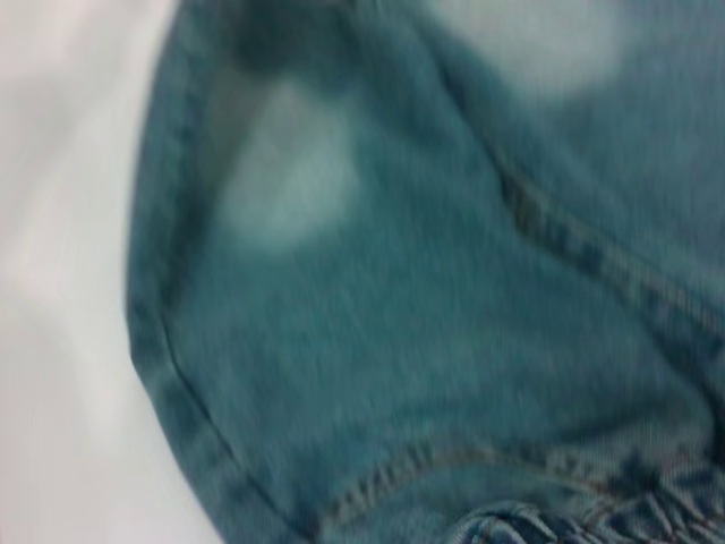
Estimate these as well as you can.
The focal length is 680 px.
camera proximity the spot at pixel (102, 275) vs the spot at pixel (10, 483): spot at pixel (10, 483)
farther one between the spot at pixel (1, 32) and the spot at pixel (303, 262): spot at pixel (1, 32)
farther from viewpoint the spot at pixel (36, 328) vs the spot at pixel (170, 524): spot at pixel (36, 328)
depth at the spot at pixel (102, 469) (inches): 11.8
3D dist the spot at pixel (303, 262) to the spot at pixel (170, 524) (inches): 5.0
